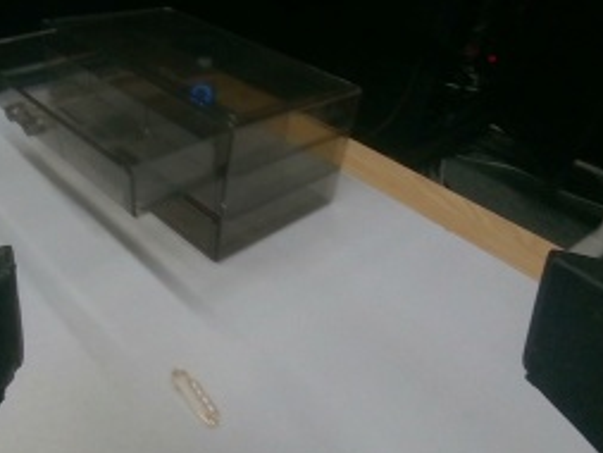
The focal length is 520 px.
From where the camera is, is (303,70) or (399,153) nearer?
(303,70)

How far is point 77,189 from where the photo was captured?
0.400 meters

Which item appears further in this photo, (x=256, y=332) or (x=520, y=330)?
(x=520, y=330)

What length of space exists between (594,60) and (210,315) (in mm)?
1695

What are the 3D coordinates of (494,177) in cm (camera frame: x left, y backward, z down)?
(-67.5, -198.3, -17.3)

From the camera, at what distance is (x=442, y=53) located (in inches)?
60.64

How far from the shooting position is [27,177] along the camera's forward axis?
1.316 ft

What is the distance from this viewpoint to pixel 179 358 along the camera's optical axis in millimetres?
288

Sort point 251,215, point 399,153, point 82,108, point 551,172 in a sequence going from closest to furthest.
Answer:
point 251,215
point 82,108
point 399,153
point 551,172

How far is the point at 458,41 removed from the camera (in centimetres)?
175.5

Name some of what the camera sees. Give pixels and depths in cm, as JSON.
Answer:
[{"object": "clip", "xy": [194, 394], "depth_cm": 27.1}]

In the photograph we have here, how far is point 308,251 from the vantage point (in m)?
0.392

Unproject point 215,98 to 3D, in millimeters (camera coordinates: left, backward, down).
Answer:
(75, -447, -111)

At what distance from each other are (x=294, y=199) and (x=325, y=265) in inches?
2.22

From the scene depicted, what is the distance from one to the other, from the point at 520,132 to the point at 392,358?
179.8 centimetres

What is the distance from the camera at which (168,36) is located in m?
0.473

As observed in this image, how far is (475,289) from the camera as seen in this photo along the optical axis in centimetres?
39.2

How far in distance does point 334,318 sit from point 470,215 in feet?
0.749
